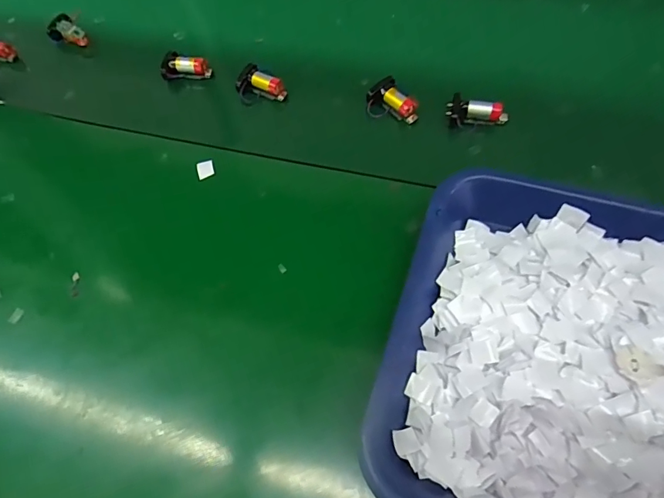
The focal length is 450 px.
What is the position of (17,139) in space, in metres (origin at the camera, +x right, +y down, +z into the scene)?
(-0.445, -0.155, 0.634)

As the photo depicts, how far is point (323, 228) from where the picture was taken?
781 millimetres

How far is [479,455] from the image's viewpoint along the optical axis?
27.6 centimetres

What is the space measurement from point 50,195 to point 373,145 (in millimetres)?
523

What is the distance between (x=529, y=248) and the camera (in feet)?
1.124

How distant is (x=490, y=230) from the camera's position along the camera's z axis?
363 millimetres

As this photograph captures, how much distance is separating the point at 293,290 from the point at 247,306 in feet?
0.283

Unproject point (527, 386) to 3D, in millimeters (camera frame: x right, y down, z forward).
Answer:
(127, 89, 291)

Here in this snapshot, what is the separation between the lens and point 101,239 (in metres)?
0.726

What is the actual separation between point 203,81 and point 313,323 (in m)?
0.444

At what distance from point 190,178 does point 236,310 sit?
0.796 ft

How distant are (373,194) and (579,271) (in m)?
0.447

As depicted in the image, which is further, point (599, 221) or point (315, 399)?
point (315, 399)

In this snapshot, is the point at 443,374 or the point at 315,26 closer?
the point at 443,374

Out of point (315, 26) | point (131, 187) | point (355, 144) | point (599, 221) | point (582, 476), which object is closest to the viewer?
point (582, 476)

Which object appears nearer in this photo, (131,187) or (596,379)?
(596,379)

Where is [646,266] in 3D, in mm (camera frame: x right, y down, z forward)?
(228, 13, 325)

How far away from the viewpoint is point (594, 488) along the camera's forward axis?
266 mm

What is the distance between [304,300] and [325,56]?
16.95 inches

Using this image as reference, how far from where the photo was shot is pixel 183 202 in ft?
2.524

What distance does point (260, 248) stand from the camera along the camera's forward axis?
2.615 ft

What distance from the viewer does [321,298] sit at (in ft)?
2.577

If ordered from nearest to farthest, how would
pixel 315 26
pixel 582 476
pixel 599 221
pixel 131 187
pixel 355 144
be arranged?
pixel 582 476
pixel 599 221
pixel 355 144
pixel 315 26
pixel 131 187
